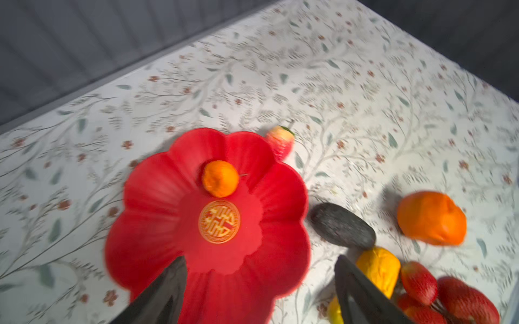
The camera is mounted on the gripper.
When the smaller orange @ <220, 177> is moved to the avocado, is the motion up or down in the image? Down.
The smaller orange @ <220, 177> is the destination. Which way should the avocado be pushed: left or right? Left.
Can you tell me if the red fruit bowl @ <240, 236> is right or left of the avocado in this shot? Left.
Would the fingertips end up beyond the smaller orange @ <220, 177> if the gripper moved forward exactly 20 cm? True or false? True.
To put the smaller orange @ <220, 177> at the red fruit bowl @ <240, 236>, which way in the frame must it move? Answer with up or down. Down.
